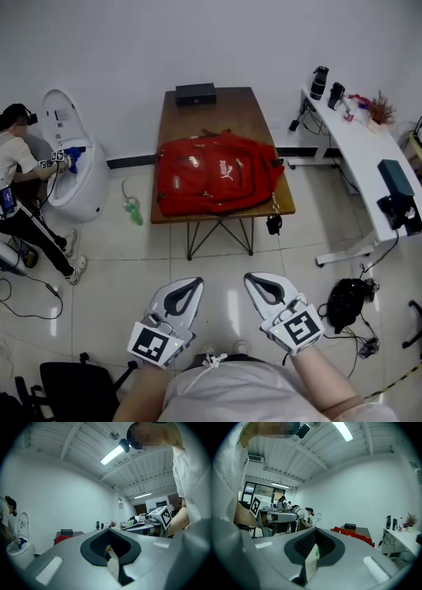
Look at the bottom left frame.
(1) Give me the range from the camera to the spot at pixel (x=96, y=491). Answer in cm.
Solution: 171.0 cm or so.
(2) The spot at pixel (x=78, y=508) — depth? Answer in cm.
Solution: Looks like 119.5 cm.
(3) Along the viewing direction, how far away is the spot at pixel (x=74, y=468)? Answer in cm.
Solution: Its depth is about 122.4 cm.
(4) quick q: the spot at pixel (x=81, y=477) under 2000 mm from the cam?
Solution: yep
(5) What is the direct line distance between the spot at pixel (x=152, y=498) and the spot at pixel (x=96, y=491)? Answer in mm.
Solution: About 3934 mm apart.
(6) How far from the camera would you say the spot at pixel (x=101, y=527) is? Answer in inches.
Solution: It's roughly 60.0 in from the lens.
